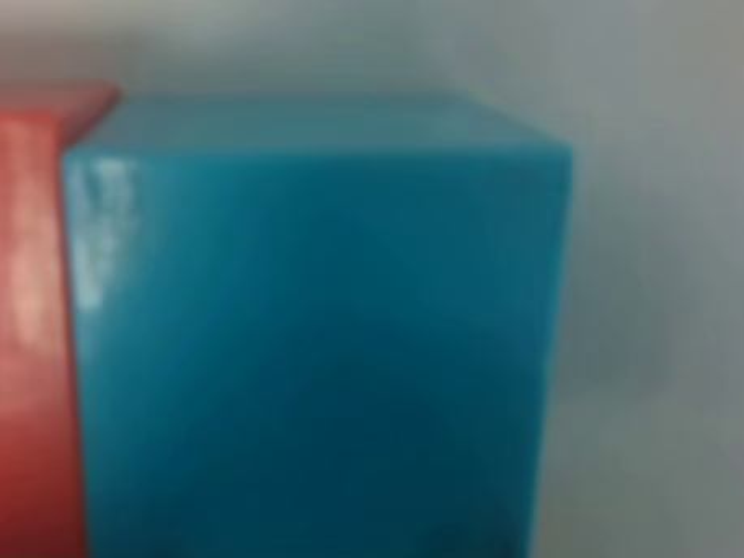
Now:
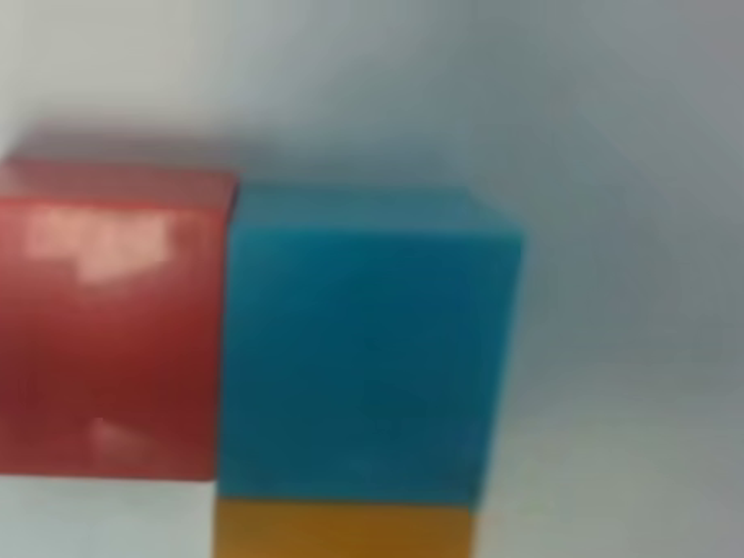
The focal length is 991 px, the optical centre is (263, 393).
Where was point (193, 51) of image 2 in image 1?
out of view
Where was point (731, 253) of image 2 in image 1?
out of view
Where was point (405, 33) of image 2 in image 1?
out of view
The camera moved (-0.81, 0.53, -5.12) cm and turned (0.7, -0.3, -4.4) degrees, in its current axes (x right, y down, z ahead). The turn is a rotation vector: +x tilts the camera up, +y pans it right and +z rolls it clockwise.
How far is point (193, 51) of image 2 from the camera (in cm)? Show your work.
Match in image 1: out of view, so can't triangulate
Estimated depth: about 16.2 cm
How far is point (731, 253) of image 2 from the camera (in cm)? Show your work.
Match in image 1: out of view, so can't triangulate
Estimated depth: about 17.2 cm
